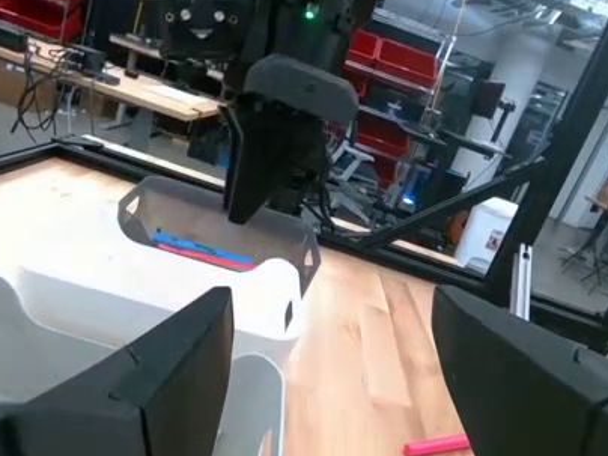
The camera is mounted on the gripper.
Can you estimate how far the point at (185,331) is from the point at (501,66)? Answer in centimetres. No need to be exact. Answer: 531 cm
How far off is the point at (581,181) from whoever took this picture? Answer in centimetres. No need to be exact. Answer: 477 cm
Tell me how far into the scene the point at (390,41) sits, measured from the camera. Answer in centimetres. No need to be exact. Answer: 464 cm
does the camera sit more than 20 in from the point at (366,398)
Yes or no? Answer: No
